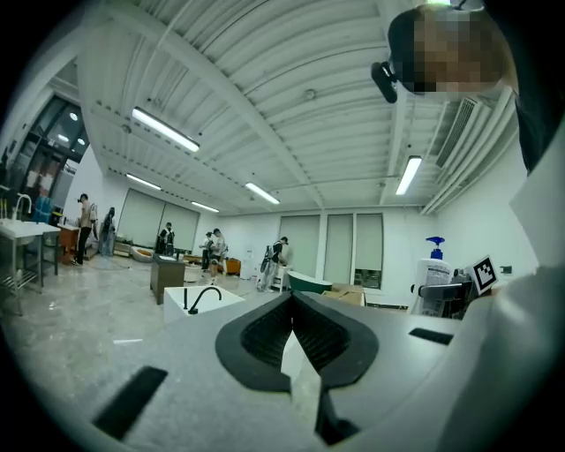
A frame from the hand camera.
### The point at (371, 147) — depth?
1.715m

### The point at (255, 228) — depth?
5.283m

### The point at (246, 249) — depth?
5.171m

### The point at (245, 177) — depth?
3.173m

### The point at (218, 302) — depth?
1.499m

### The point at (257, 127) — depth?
1.489m

